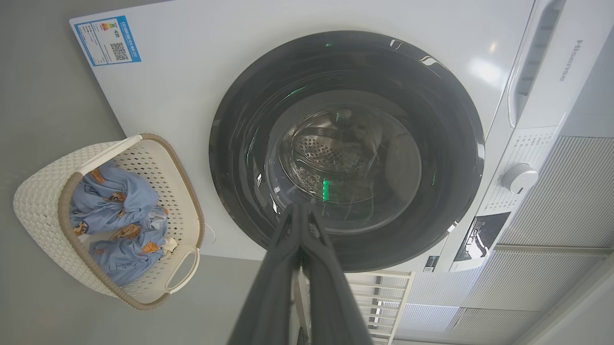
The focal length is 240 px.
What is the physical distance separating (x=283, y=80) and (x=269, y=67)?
26 mm

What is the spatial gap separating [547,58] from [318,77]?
12.20 inches

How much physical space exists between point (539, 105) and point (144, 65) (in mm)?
614

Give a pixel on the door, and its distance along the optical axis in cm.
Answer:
(240,120), 37.6 cm

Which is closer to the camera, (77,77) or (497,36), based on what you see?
(497,36)

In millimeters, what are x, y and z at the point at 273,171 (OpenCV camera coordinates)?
(-68, 11, 487)

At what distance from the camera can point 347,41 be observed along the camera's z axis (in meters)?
0.30

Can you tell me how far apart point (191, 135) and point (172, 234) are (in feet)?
0.80

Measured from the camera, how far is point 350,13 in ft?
0.98

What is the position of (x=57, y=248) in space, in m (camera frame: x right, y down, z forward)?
(-0.350, 0.116, 0.314)

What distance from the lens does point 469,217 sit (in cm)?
46.5

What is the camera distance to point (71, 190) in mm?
276

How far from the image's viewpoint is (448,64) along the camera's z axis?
12.50 inches

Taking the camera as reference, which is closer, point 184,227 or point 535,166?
point 535,166

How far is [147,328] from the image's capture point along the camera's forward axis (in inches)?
21.39

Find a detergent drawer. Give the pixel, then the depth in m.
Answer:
(529, 72), 0.314 m

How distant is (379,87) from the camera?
341 mm

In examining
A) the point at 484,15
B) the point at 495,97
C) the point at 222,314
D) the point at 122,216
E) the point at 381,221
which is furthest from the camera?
the point at 222,314

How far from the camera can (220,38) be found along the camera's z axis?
0.34 metres
